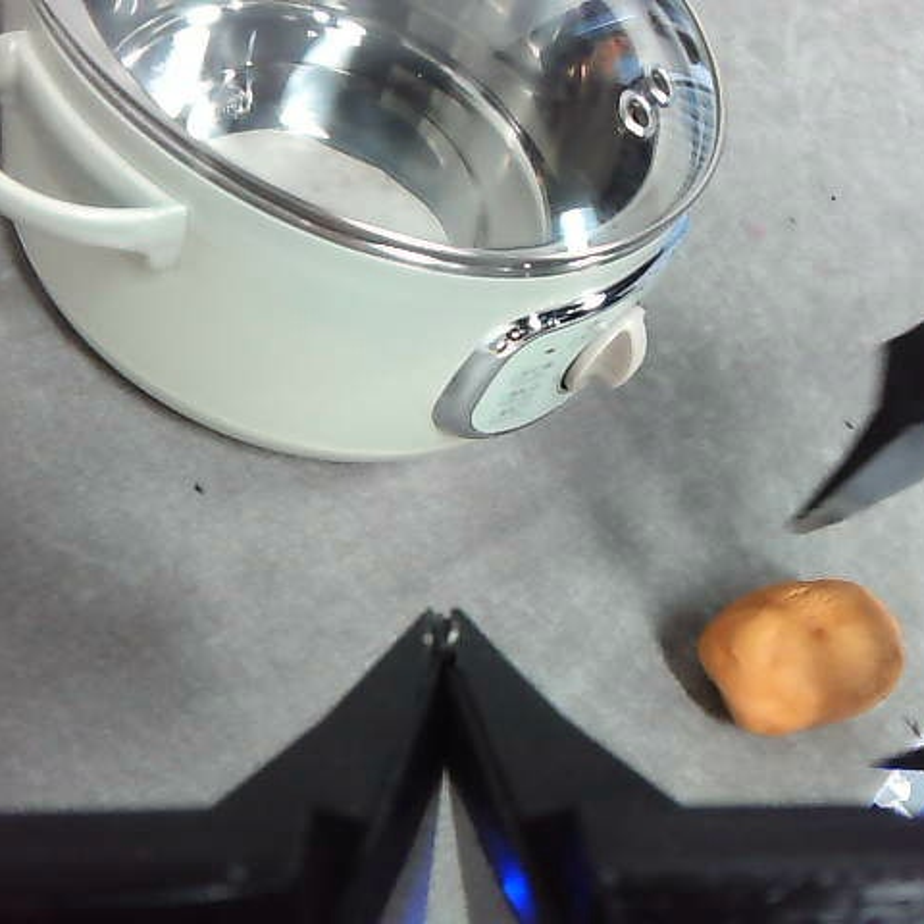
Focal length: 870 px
Could you work out the 3D offset from the gripper's fingertips to the lid? Three numbers please, in cm, along the camera axes: x right, y up, z backward.
(1.2, 18.7, -29.7)

Find x, y, z, in cm, such that the orange-brown potato is at the fingertip point plus (x, y, z) along the camera axes x right, y up, z backward.
(14.0, -4.6, -22.2)

